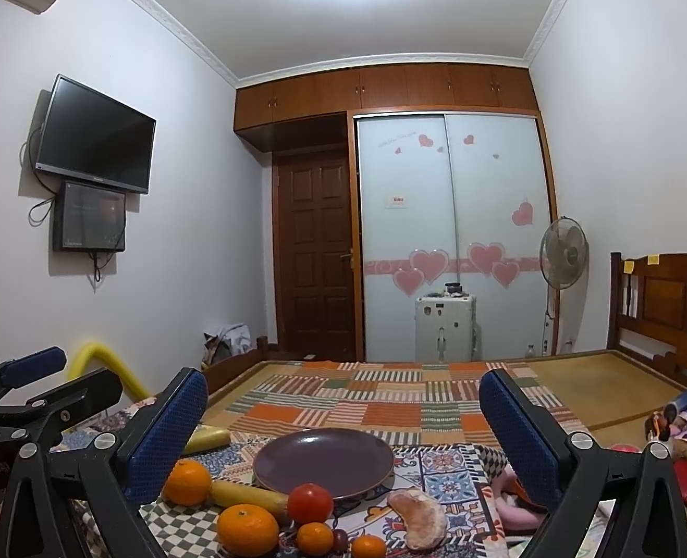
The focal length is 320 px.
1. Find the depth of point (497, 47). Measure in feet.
6.2 feet.
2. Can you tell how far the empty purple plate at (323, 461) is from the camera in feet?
1.4 feet.
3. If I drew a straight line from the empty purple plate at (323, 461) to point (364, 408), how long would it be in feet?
2.1 feet.
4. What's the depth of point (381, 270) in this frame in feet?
7.8 feet.
